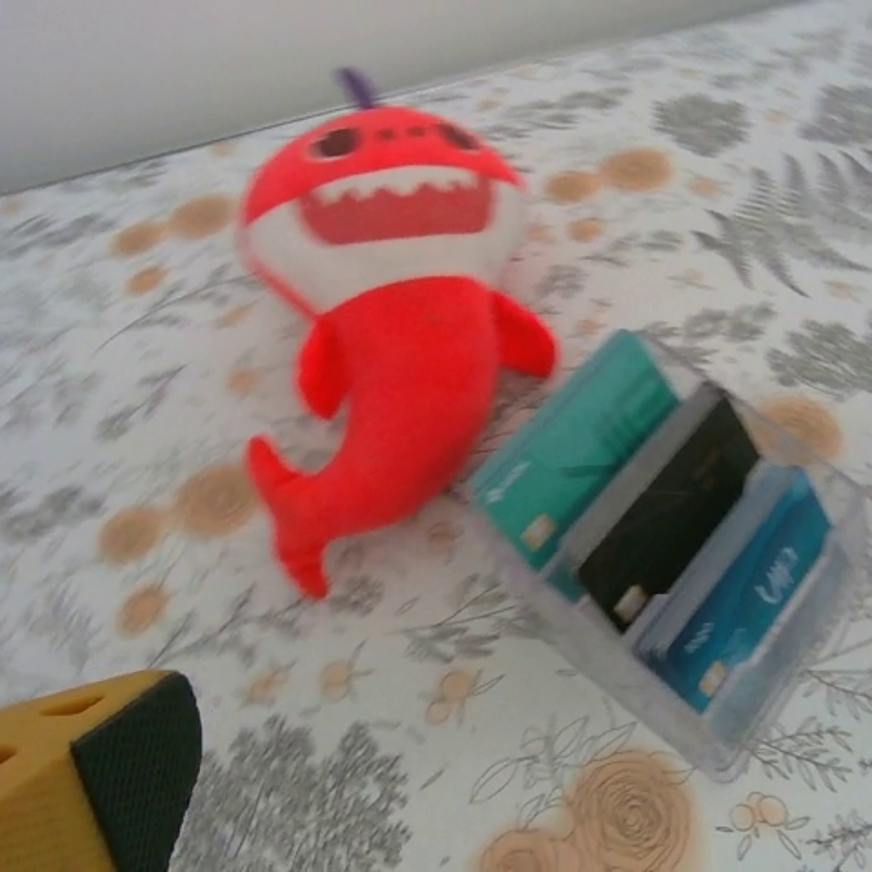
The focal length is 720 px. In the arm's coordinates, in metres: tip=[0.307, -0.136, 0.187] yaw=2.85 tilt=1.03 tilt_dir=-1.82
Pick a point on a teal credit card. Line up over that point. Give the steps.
Teal credit card: at (542, 480)
Where the gripper would land: (581, 831)
Error right in the image ~ -0.007 m
Error up in the image ~ 0.102 m
Image right, in the arm's axes = (cos(yaw), sin(yaw)) = (cos(2.85), sin(2.85)) = (-0.958, 0.287)
Image up, in the arm's axes = (-sin(yaw), cos(yaw)) = (-0.287, -0.958)
Move = error right * image right + error up * image up = -0.007 * (-0.958, 0.287) + 0.102 * (-0.287, -0.958) = (-0.023, -0.100) m
Target = tip + move = (0.307, -0.136) + (-0.023, -0.100) = (0.284, -0.236) m
Length of the move = sqrt((-0.023)**2 + (-0.100)**2) = 0.103 m
Lined up before moving (within 0.02 m)? 0.103 >= 0.02, so no
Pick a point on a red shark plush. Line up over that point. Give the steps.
Red shark plush: at (384, 218)
Where the gripper would land: (581, 831)
Error right in the image ~ -0.067 m
Error up in the image ~ 0.214 m
Image right, in the arm's axes = (cos(yaw), sin(yaw)) = (cos(2.85), sin(2.85)) = (-0.958, 0.287)
Image up, in the arm's axes = (-sin(yaw), cos(yaw)) = (-0.287, -0.958)
Move = error right * image right + error up * image up = -0.067 * (-0.958, 0.287) + 0.214 * (-0.287, -0.958) = (0.003, -0.224) m
Target = tip + move = (0.307, -0.136) + (0.003, -0.224) = (0.310, -0.360) m
Length of the move = sqrt(0.003**2 + (-0.224)**2) = 0.224 m
Lined up before moving (within 0.02 m)? 0.224 >= 0.02, so no
